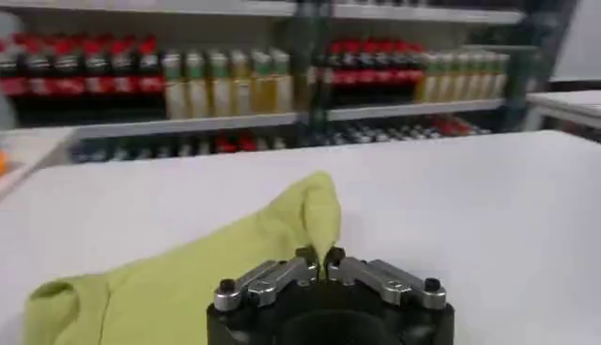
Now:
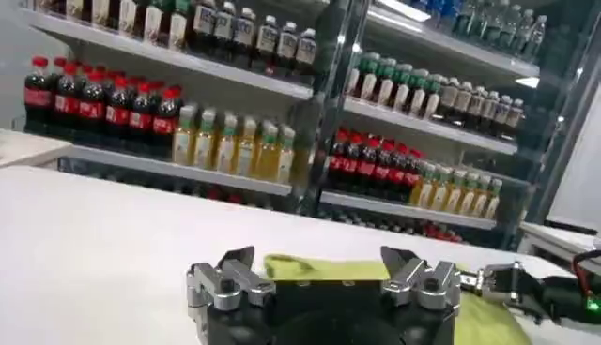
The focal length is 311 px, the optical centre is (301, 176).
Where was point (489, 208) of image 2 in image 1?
[496, 87]
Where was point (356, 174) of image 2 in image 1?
[358, 85]
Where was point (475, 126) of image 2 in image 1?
[472, 0]
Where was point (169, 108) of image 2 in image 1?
[150, 62]
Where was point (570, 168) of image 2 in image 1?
[577, 18]
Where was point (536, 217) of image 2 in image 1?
[542, 84]
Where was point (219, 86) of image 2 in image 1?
[191, 23]
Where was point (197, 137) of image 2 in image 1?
[189, 86]
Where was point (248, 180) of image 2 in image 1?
[251, 118]
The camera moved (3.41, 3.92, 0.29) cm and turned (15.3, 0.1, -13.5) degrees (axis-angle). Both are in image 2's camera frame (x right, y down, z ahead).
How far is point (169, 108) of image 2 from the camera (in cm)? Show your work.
Match in image 1: (150, 62)
Lens distortion: small
Corrected for the turn = (150, 62) rotated by (-15.3, -0.1, 13.5) degrees = (179, 120)
Shift in y = 120 − 108 = 12 px
Pixels from centre = 120 − 176 = -56 px
Depth = (focal length × move down − pixels from centre × move ahead) ÷ shift = (311 × 3.92 − (-56) × 0.29) ÷ 12 = (1219.12 − (-16.24)) ÷ 12 = 1235.36 ÷ 12 = 102.9 cm
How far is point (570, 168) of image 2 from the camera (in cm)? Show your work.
Match in image 1: (577, 18)
Lens distortion: small
Corrected for the turn = (577, 18) rotated by (-15.3, -0.1, 13.5) degrees = (576, 173)
Shift in x = 576 − 570 = 6 px, too small to triangulate
Depth ≈ 223.7 cm
